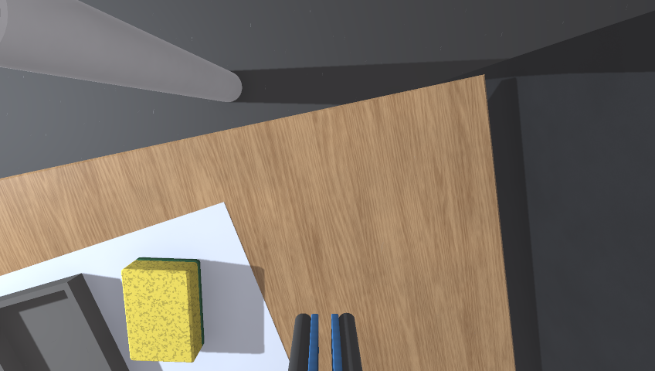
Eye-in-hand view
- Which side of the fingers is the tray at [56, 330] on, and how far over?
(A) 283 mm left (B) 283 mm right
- (A) 283 mm left
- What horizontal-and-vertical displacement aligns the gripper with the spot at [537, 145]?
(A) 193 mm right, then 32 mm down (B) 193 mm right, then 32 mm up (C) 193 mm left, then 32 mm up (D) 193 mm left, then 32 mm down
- (B) 193 mm right, then 32 mm up
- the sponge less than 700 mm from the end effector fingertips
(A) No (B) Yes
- (B) Yes
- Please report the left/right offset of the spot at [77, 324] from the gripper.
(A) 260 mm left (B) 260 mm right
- (A) 260 mm left
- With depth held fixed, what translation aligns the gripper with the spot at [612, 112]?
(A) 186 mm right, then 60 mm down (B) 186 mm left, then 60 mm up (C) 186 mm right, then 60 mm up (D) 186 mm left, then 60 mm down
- (C) 186 mm right, then 60 mm up
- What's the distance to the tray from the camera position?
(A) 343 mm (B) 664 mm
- (A) 343 mm
